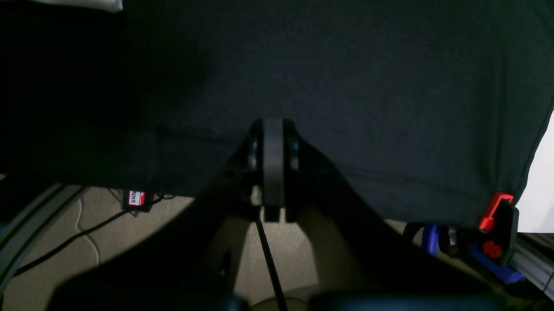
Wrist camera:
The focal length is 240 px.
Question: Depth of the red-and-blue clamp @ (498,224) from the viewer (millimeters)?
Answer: The estimated depth of the red-and-blue clamp @ (498,224) from the camera is 332 millimeters.

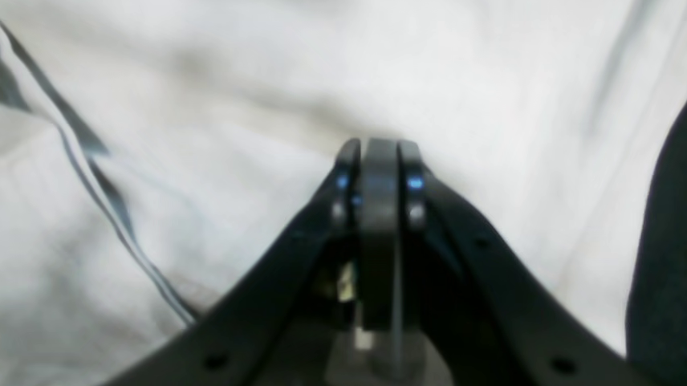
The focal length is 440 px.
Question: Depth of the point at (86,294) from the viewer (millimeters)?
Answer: The estimated depth of the point at (86,294) from the camera is 115 millimeters.

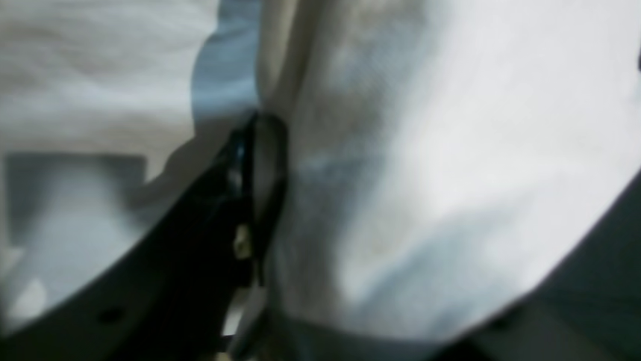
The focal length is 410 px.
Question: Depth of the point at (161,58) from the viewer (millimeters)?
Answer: The estimated depth of the point at (161,58) from the camera is 156 millimeters.

